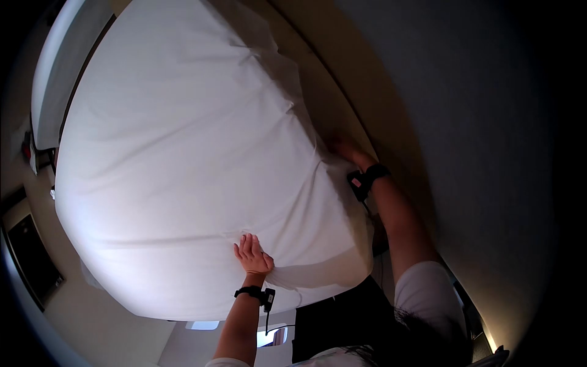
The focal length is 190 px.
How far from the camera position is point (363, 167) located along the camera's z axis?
1.412ft

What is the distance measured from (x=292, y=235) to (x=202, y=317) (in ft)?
2.46

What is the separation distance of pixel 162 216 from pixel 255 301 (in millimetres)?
343

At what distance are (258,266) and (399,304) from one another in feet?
1.25

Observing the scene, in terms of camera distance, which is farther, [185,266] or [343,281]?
[185,266]

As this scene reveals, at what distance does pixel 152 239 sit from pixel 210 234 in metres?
0.26

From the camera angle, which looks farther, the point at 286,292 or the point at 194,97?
the point at 286,292

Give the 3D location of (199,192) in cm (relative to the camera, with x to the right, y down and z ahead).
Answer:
(-18.9, 2.5, 40.4)

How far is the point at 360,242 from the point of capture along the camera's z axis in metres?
0.43

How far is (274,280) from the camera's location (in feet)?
1.67

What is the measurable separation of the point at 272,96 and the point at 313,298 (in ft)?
1.89

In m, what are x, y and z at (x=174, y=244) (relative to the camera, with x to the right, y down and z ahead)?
(-0.334, 0.197, 0.493)

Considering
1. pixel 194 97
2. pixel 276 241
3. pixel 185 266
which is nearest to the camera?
pixel 194 97

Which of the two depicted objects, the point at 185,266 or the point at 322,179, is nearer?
the point at 322,179

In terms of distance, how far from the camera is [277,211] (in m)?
0.40

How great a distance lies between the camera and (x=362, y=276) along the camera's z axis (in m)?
0.46

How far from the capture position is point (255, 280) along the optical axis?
1.581ft

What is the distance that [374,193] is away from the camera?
37.9cm

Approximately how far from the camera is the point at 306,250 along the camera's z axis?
0.45 meters

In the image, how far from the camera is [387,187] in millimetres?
358

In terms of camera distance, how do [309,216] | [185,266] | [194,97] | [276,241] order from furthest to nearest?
[185,266] > [276,241] > [309,216] > [194,97]

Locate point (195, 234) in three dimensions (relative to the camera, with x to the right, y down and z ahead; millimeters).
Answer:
(-235, 146, 462)

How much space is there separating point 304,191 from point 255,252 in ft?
0.72
